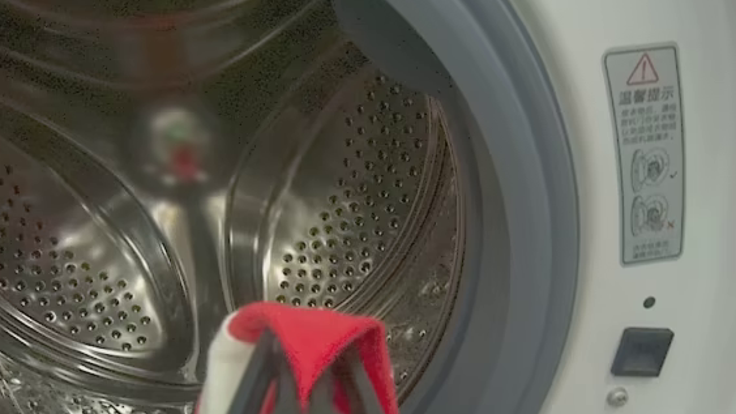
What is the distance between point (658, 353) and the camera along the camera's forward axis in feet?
0.801

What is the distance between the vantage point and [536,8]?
0.612ft

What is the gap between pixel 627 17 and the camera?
19.5 centimetres

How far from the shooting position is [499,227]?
0.231 meters

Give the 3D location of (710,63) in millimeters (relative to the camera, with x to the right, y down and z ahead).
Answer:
(103, -43, 205)

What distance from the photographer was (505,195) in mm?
212

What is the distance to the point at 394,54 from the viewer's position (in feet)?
0.694

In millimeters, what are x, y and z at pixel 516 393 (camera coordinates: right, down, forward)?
(53, 68, 235)

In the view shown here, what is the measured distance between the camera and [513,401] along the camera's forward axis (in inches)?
9.30

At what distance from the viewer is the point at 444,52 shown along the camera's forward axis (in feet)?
0.636

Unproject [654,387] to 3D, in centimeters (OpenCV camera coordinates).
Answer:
(10.7, 6.8, 24.9)

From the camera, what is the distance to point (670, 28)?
19.9cm
